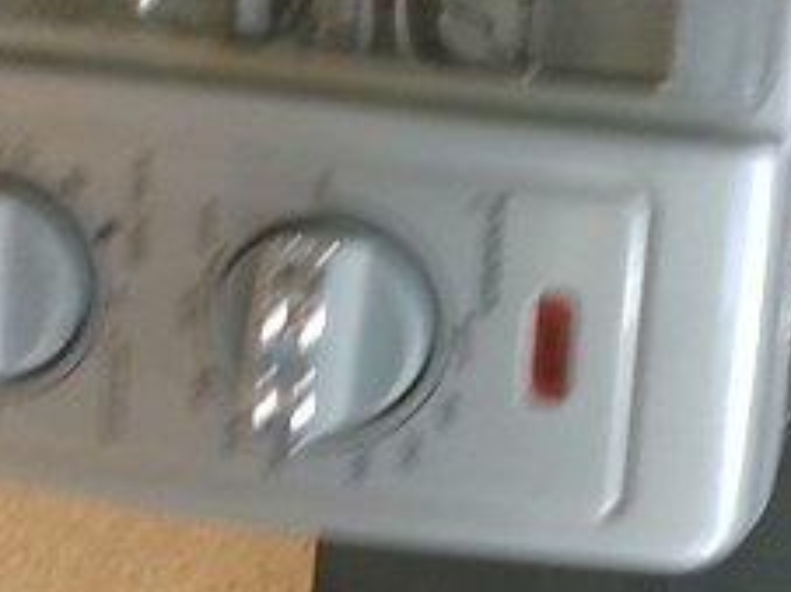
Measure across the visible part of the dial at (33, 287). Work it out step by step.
True span ≈ 3.3 cm
Edge pixels: (33, 190), (33, 376)
Span in the image = 376 − 190 = 186 px
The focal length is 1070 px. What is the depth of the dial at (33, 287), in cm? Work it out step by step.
Depth = focal length × true span ÷ span in the image = 1070 × 3.3 ÷ 186 = 19.0 cm
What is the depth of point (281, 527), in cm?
18.9
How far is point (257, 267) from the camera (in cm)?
18.0
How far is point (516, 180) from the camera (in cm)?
17.9
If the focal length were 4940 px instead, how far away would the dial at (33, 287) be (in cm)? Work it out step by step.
Depth = focal length × true span ÷ span in the image = 4940 × 3.3 ÷ 186 = 87.6 cm
